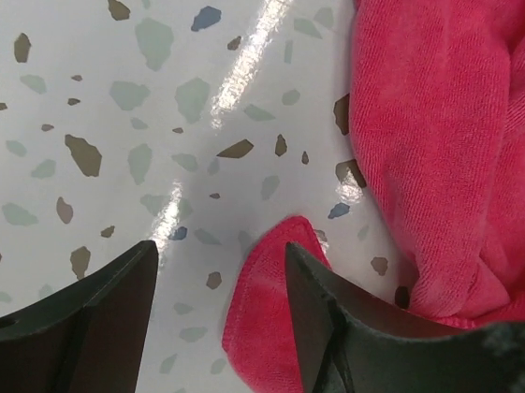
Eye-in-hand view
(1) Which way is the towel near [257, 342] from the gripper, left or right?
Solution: The towel near [257, 342]? right.
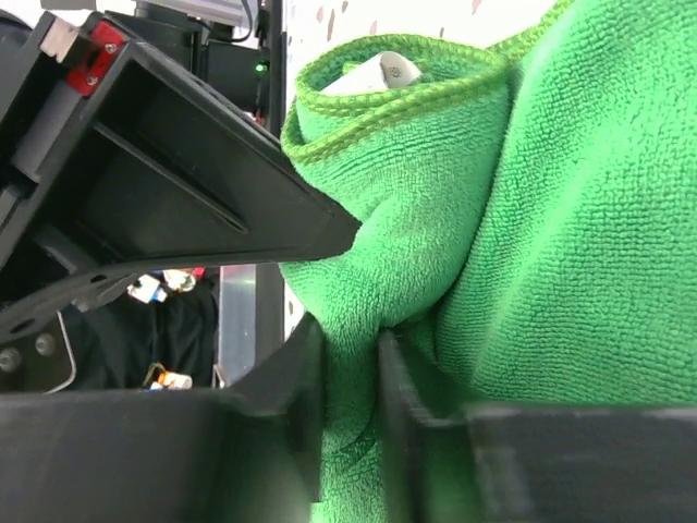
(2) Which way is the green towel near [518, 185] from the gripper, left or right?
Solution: The green towel? right.
